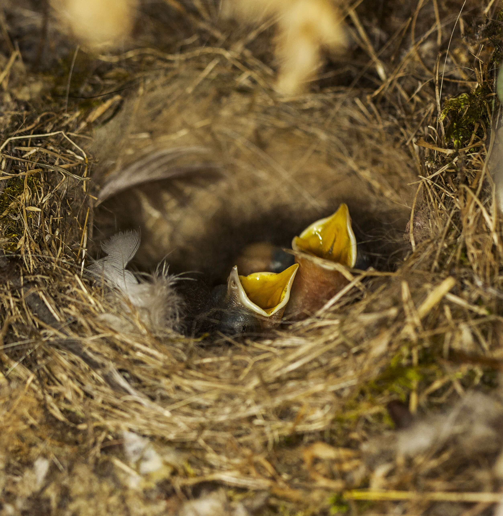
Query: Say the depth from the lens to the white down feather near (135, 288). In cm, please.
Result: 8 cm
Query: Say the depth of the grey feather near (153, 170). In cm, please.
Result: 11 cm
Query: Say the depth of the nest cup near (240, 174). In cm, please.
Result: 12 cm
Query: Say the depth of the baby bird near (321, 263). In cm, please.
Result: 8 cm
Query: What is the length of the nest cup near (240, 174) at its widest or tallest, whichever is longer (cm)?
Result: 7 cm
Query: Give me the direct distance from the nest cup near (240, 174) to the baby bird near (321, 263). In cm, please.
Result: 4 cm
